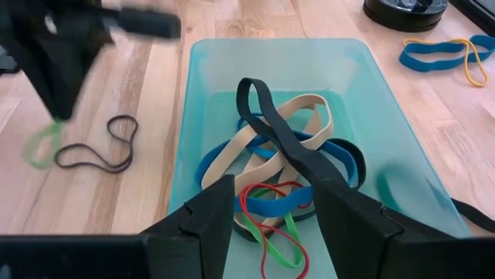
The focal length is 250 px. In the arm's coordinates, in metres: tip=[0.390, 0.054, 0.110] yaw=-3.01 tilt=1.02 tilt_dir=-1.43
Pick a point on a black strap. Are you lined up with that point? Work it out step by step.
Black strap: pixel (116, 167)
Where the gripper would land if lowered vertically: (263, 248)
Gap right in the picture ≈ -0.142 m
Gap up in the picture ≈ 0.076 m
Picture right, in the arm's axes = (cos(yaw), sin(yaw)) = (cos(-3.01), sin(-3.01)) = (-0.991, -0.131)
Picture up, in the arm's axes = (-sin(yaw), cos(yaw)) = (0.131, -0.991)
Move = gap right × picture right + gap up × picture up = -0.142 × (-0.991, -0.131) + 0.076 × (0.131, -0.991) = (0.151, -0.057) m
Target = tip + move = (0.390, 0.054) + (0.151, -0.057) = (0.541, -0.003) m
Length of the move = √(0.151² + (-0.057)²) = 0.161 m
Lined up (within 0.02 m)? 0.161 ≥ 0.02, so no
